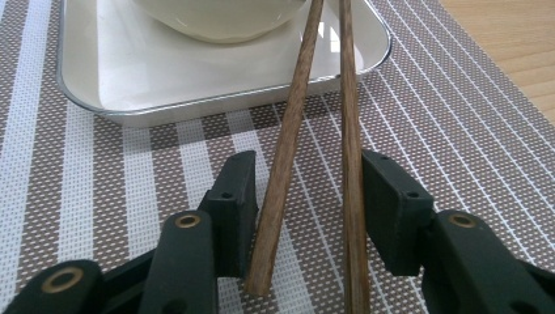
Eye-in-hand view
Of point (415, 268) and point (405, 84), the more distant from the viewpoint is point (405, 84).
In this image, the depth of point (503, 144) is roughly 139 mm.
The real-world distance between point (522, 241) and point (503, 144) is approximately 49 mm.
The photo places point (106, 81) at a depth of 133 mm.
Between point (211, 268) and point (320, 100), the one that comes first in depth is point (211, 268).
